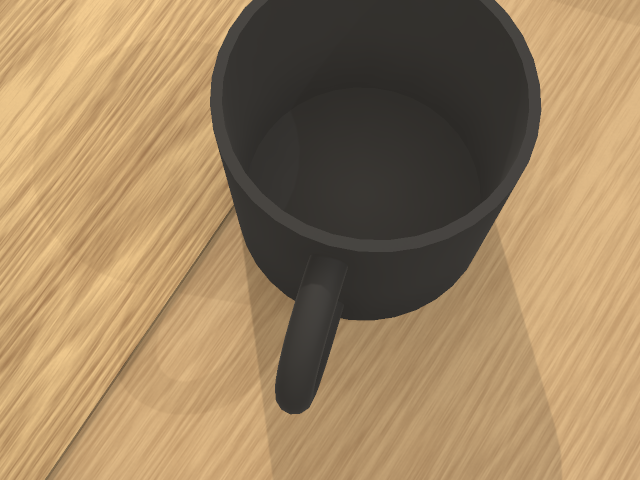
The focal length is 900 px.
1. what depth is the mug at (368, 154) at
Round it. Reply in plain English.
Relative to the camera, the mug at (368, 154) sits at a depth of 12 inches.
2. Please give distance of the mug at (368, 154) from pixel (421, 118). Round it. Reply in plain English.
The vector from the mug at (368, 154) to pixel (421, 118) has a length of 1 inch.
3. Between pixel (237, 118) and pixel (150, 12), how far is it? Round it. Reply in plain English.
The vector from pixel (150, 12) to pixel (237, 118) has a length of 3 inches.
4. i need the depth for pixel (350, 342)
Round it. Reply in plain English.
From the lens, pixel (350, 342) is about 11 inches away.
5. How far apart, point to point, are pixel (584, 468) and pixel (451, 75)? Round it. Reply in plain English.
The segment joining pixel (584, 468) and pixel (451, 75) has a length of 5 inches.
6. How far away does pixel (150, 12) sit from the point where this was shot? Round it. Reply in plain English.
The distance from the camera to pixel (150, 12) is 12 inches.
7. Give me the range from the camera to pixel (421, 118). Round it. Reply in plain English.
The distance between the lens and pixel (421, 118) is 12 inches.
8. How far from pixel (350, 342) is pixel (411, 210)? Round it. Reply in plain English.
The distance from pixel (411, 210) to pixel (350, 342) is 2 inches.
